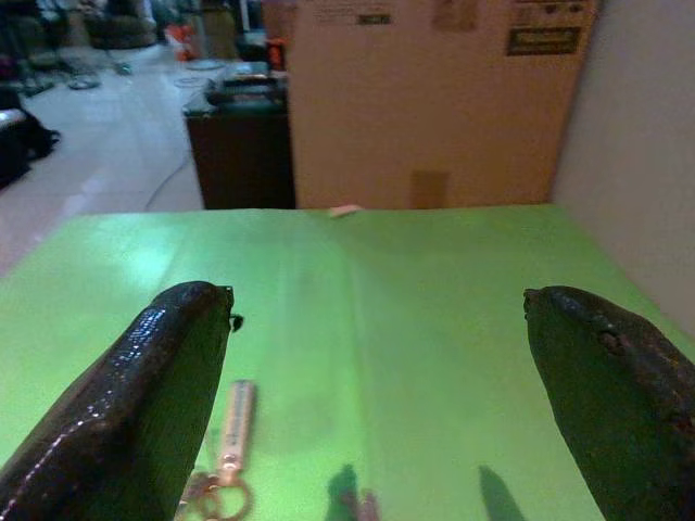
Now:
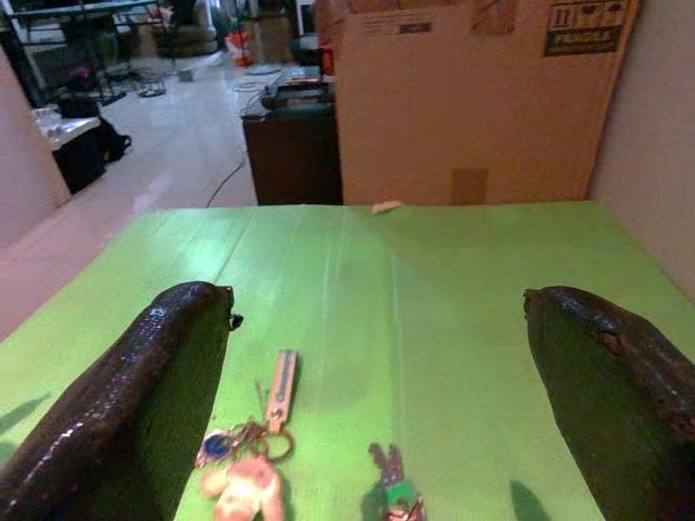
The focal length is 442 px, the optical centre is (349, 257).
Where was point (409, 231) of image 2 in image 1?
[370, 238]
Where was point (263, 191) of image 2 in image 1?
[208, 193]
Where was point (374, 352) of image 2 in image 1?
[338, 377]
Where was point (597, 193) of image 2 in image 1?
[558, 196]
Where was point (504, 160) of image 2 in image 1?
[465, 162]
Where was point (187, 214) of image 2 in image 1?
[121, 220]
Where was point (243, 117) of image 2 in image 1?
[185, 113]
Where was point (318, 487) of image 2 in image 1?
out of view
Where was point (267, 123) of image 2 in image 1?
[211, 120]
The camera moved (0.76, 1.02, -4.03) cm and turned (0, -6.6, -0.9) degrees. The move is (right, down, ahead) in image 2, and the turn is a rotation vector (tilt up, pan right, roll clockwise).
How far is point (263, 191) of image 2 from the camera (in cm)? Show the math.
Match in image 1: (208, 193)
Lens distortion: small
Without the rotation = (208, 193) rotated by (0, 6.6, 0.9) degrees = (263, 193)
Disparity in y = 193 - 191 = 2 px, too small to triangulate
Depth ≈ 100.8 cm
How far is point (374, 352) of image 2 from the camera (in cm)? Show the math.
Match in image 1: (338, 377)
Lens distortion: small
Without the rotation = (338, 377) rotated by (0, 6.6, 0.9) degrees = (387, 378)
Disparity in y = 378 - 352 = 26 px
Pixels from centre = 378 - 257 = 121 px
Depth = (focal length * move down - pixels from centre * move ahead) / disparity = (442 * 1.02 - 121 * (-4.03)) / 26 = (450.84 - (-487.63)) / 26 = 938.47 / 26 = 36.1 cm
